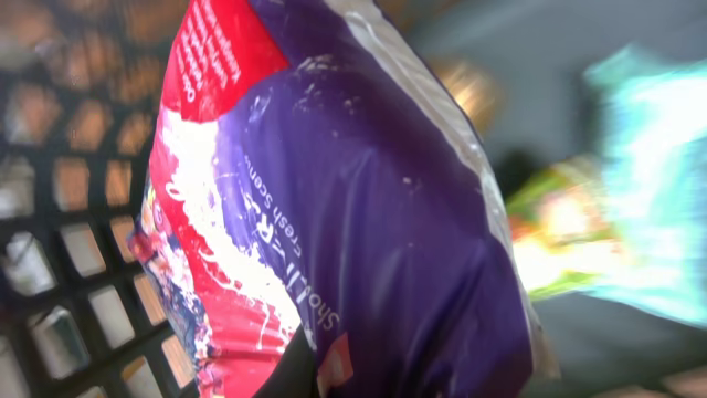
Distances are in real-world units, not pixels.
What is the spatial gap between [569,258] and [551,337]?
88mm

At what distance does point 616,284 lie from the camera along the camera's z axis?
7.34 inches

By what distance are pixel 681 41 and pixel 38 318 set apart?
1.085 ft

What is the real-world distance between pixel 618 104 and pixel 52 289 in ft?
0.895

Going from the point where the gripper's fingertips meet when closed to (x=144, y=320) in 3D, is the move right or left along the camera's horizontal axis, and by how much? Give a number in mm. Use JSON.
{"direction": "left", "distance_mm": 105}

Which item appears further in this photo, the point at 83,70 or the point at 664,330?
the point at 664,330

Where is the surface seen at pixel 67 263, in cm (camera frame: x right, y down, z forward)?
(-12.7, 2.8, 15.7)

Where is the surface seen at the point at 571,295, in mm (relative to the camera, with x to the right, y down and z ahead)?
(129, 57, 212)

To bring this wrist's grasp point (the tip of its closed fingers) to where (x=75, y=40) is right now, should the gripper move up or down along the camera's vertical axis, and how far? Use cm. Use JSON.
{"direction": "up", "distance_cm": 8.7}

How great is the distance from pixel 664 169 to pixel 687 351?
106 millimetres

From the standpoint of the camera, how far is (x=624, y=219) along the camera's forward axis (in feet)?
0.592

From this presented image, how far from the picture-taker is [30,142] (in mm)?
140

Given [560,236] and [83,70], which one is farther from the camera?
[560,236]

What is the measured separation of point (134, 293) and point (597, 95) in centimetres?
26.6

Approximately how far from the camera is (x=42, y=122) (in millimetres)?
138

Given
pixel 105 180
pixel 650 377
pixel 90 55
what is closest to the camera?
pixel 90 55

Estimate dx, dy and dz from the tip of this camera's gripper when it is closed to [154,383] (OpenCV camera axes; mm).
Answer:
(-96, 54, 76)

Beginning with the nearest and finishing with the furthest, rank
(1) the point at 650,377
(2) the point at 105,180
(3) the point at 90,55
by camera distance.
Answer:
(3) the point at 90,55, (2) the point at 105,180, (1) the point at 650,377

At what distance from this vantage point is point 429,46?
213 millimetres

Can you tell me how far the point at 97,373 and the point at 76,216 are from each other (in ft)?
0.232

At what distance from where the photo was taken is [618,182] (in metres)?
0.179

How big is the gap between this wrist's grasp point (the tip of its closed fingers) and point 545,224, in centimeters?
10.7

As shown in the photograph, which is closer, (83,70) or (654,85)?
(83,70)

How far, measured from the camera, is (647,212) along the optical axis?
0.178m

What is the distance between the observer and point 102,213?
177 mm

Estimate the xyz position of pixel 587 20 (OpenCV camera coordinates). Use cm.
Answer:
(12.9, -10.0, 19.8)

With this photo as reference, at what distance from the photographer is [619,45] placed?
19.6cm
